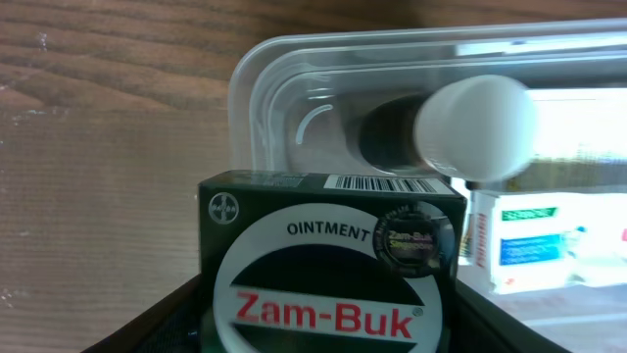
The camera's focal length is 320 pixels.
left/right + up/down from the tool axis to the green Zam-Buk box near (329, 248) 0.4 cm to the right; 2.6 cm up
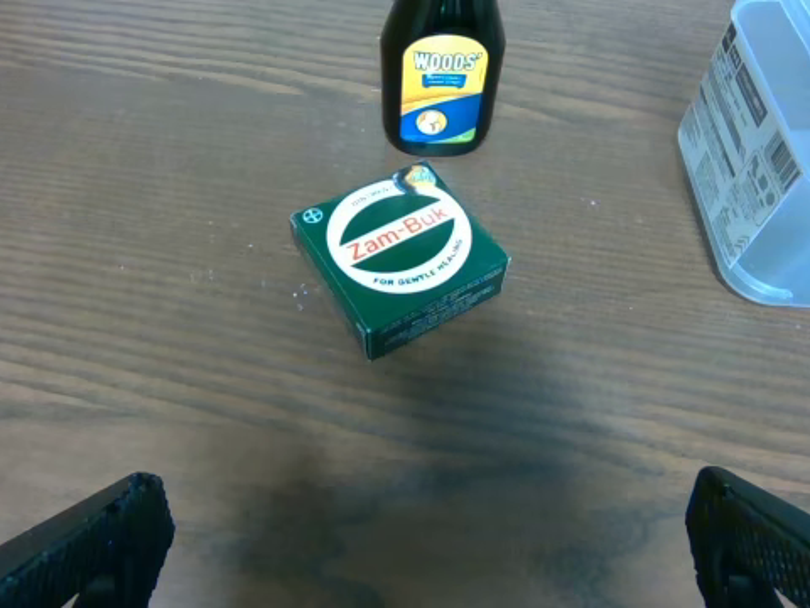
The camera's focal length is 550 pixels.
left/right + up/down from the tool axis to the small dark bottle 1.1 cm to the right; 7.2 cm up
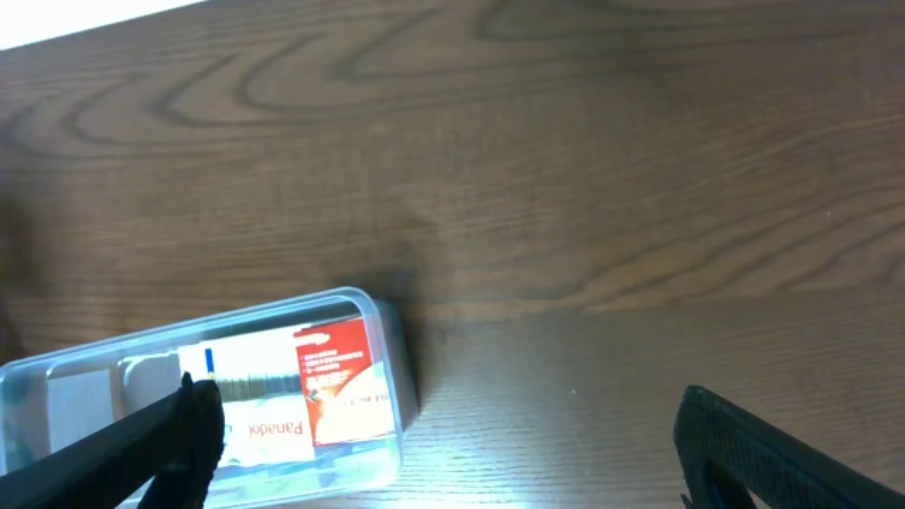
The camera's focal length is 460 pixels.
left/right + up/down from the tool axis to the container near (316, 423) 10.0 cm to the left; 18.7 cm down
